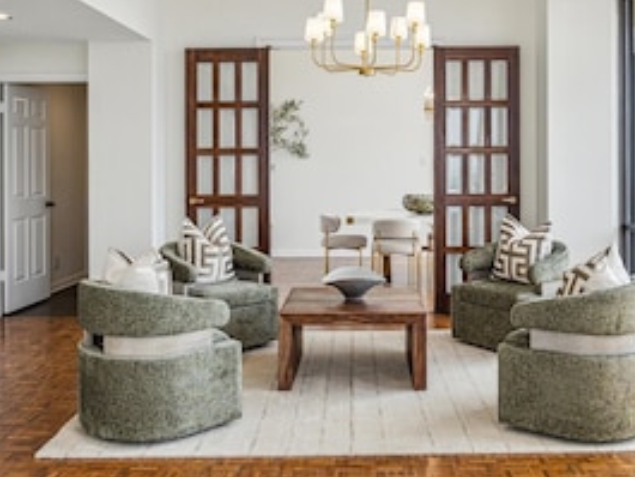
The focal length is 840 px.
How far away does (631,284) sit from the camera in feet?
13.2

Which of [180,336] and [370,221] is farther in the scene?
[370,221]

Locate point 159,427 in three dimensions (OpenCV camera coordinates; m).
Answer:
(-0.75, 0.89, 4.14)

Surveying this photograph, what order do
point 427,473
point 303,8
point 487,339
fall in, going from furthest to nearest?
point 303,8 → point 487,339 → point 427,473

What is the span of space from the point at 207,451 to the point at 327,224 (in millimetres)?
5078

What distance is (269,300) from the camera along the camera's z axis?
610cm

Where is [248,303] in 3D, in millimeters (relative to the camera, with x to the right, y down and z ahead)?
(-478, 439, 5972)

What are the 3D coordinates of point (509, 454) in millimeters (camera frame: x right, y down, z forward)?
(895, 992, 3969)

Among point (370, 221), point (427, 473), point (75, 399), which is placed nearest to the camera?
point (427, 473)

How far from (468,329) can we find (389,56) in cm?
589

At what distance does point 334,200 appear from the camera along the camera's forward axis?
11.8 metres

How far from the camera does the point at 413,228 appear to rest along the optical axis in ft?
29.6

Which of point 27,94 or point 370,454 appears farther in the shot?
point 27,94

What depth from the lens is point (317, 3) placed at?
732 centimetres

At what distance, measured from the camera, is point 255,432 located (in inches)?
170

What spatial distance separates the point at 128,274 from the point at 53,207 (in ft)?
15.2

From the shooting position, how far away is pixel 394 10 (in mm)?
7350

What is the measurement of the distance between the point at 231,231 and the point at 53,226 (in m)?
2.23

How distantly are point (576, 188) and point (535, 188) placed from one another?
402mm

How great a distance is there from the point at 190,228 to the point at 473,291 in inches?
83.3

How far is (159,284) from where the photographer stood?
4386 millimetres

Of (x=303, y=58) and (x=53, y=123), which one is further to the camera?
(x=303, y=58)

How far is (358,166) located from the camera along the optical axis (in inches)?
463
